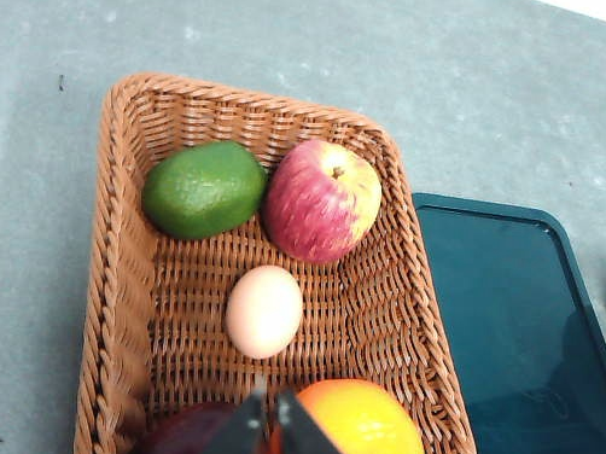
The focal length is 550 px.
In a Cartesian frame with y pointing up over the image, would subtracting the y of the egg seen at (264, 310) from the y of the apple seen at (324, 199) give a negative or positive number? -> positive
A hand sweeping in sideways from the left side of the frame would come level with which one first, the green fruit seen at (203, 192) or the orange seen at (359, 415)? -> the green fruit
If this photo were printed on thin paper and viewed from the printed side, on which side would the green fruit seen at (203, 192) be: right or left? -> left
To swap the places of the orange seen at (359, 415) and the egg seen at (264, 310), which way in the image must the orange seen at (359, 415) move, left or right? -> left
